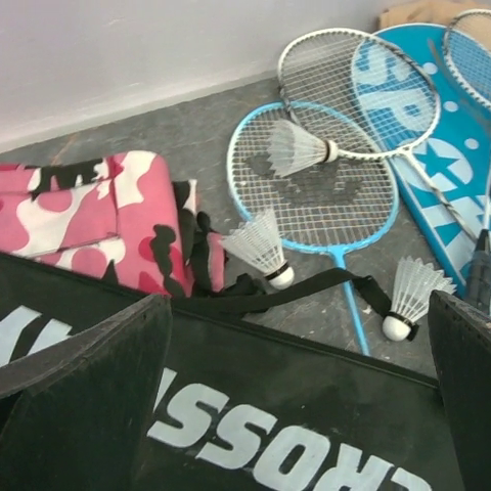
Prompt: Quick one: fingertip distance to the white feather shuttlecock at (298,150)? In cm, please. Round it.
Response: Distance is 35 centimetres.

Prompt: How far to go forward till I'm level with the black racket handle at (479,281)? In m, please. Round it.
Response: Something like 0.17 metres.

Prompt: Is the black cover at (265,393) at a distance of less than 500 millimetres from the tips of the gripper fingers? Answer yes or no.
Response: yes

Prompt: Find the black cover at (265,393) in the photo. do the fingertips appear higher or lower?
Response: In the photo, the fingertips appear higher than the black cover at (265,393).

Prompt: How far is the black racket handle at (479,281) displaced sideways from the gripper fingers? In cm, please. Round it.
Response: Roughly 17 centimetres to the right for the black racket handle at (479,281).

